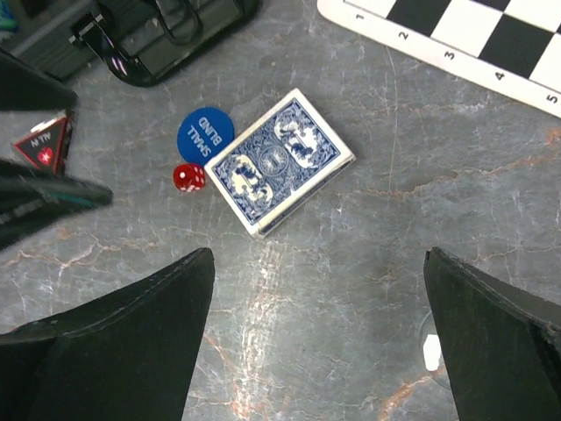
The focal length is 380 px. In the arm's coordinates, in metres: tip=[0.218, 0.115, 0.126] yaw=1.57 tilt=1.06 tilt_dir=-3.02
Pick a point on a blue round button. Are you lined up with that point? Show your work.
Blue round button: at (207, 127)
Spot straight below the gripper: (357, 262)
Gap right in the picture ≈ -0.116 m
Gap up in the picture ≈ 0.105 m
Picture right, in the arm's axes = (cos(yaw), sin(yaw)) = (cos(1.57), sin(1.57)) = (0.001, 1.000)
Picture up, in the arm's axes = (-sin(yaw), cos(yaw)) = (-1.000, 0.001)
Move = gap right × picture right + gap up × picture up = -0.116 × (0.001, 1.000) + 0.105 × (-1.000, 0.001) = (-0.105, -0.116) m
New position = tip + move = (0.218, 0.115) + (-0.105, -0.116) = (0.113, -0.001) m
Length of the move = √((-0.105)² + (-0.116)²) = 0.156 m
Lined up (within 0.02 m)? 0.156 ≥ 0.02, so no
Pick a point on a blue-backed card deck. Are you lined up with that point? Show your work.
Blue-backed card deck: at (289, 153)
Spot straight below the gripper: (357, 262)
Gap right in the picture ≈ -0.044 m
Gap up in the picture ≈ 0.074 m
Picture right, in the arm's axes = (cos(yaw), sin(yaw)) = (cos(1.57), sin(1.57)) = (0.001, 1.000)
Picture up, in the arm's axes = (-sin(yaw), cos(yaw)) = (-1.000, 0.001)
Move = gap right × picture right + gap up × picture up = -0.044 × (0.001, 1.000) + 0.074 × (-1.000, 0.001) = (-0.074, -0.044) m
New position = tip + move = (0.218, 0.115) + (-0.074, -0.044) = (0.144, 0.071) m
Length of the move = √((-0.074)² + (-0.044)²) = 0.086 m
Lined up (within 0.02 m)? 0.086 ≥ 0.02, so no
